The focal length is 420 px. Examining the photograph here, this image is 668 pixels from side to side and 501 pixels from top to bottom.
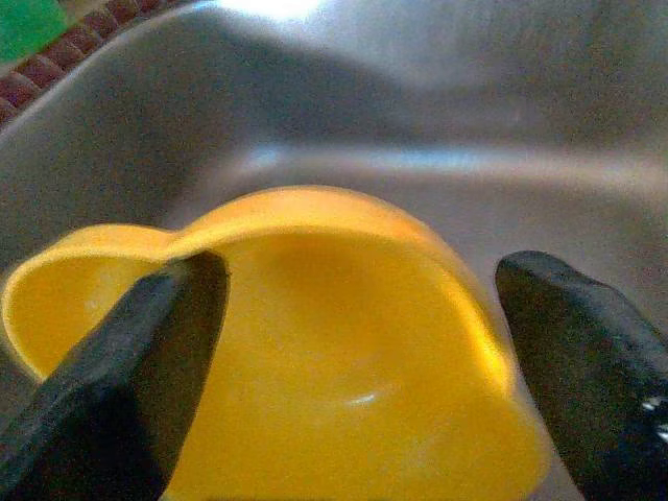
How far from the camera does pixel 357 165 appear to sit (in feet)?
1.105

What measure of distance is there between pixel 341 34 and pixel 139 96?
14.8cm

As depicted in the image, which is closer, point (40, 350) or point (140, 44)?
point (40, 350)

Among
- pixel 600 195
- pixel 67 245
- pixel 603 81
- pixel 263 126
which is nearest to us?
pixel 67 245

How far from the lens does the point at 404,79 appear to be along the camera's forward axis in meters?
0.275

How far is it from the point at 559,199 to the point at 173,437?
29.2 cm

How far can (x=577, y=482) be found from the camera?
0.228 ft

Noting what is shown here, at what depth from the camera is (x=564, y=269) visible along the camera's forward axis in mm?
84

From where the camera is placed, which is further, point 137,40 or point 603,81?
point 137,40

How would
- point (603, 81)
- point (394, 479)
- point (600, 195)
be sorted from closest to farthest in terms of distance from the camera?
point (394, 479)
point (603, 81)
point (600, 195)

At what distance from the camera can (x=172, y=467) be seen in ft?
0.227

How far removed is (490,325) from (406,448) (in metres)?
0.048

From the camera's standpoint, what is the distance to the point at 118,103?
28.6 centimetres

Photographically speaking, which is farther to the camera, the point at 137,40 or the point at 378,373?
the point at 137,40

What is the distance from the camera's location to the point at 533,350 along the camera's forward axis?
8.3 centimetres

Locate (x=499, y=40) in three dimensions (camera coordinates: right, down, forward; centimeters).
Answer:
(9.5, -11.7, 23.8)

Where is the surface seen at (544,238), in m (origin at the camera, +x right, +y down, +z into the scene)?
(0.143, -0.005, 0.284)

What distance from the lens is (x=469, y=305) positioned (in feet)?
0.309

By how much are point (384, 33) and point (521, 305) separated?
0.722 feet

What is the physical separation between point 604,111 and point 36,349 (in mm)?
294

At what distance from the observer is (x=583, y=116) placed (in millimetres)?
255

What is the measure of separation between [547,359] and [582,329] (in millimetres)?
13

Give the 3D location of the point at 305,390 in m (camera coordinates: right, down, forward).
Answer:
(-0.009, 0.048, 0.140)
